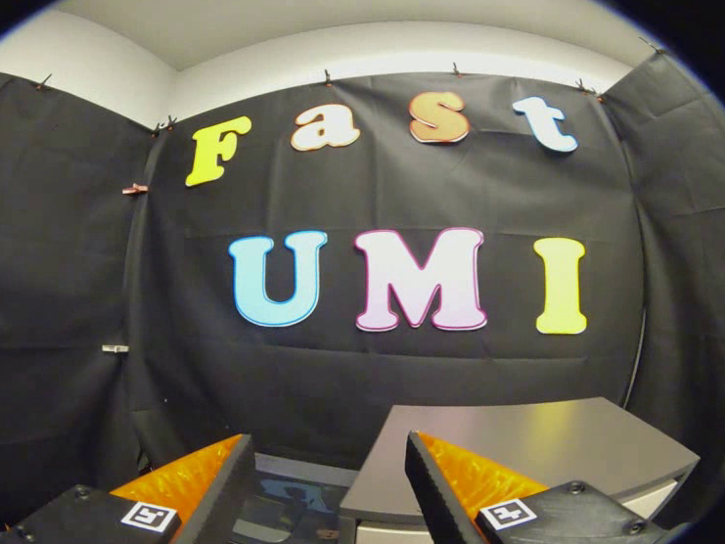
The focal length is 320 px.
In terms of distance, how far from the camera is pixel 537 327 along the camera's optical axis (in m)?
0.784

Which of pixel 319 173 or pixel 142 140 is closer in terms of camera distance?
pixel 319 173

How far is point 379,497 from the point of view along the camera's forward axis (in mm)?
178

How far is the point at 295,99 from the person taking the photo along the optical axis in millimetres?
1103

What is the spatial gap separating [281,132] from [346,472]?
1228mm

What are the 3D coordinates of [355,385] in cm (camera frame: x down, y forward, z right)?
(36.1, 84.7, -1.5)

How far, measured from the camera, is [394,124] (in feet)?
3.234

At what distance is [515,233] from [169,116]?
1.735 metres

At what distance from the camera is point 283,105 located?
1.108 m

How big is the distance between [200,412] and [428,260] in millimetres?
957

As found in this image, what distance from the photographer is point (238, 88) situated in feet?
4.173

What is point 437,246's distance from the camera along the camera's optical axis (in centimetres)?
88.1

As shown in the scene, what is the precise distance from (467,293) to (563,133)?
2.545 feet

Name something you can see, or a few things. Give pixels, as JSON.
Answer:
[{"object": "grey cabinet", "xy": [539, 442]}]

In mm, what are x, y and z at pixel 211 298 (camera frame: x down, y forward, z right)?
(94, 988, -503)

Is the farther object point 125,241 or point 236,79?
point 236,79

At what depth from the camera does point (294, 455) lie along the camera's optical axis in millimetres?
832

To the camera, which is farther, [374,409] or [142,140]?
[142,140]
